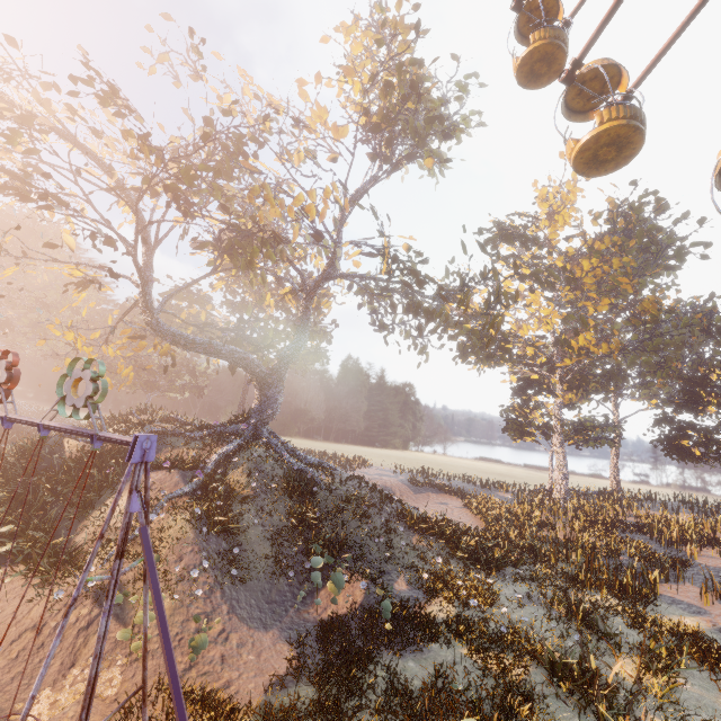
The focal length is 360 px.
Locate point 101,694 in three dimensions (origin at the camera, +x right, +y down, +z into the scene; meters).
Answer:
(-6.40, 8.27, 8.92)

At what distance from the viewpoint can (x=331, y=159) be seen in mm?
24375

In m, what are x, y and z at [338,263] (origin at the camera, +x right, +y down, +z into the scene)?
(-1.45, -6.44, 23.81)

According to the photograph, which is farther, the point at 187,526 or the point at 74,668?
the point at 187,526

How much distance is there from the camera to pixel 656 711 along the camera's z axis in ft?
30.3

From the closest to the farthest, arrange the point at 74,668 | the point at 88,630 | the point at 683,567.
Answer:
the point at 74,668 < the point at 88,630 < the point at 683,567

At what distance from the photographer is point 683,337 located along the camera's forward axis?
32.0 meters

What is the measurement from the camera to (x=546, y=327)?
31.1 meters

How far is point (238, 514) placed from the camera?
1572 centimetres

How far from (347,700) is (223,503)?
9.23 metres

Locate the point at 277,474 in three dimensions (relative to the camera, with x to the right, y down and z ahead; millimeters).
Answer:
(-4386, 6056, 19094)

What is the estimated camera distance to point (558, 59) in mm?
12086

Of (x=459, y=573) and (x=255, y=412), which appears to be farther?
(x=255, y=412)

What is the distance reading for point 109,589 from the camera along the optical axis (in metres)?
5.38

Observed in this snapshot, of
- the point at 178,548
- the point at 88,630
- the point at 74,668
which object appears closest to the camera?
the point at 74,668

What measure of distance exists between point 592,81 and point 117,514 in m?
21.6

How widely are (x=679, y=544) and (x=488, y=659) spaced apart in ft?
60.0

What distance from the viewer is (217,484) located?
53.8 ft

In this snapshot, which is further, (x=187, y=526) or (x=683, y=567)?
(x=683, y=567)

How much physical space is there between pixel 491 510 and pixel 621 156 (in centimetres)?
2620

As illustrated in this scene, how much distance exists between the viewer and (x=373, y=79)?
21.3 meters

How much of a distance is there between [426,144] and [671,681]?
28.3 m

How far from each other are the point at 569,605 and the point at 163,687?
563 inches
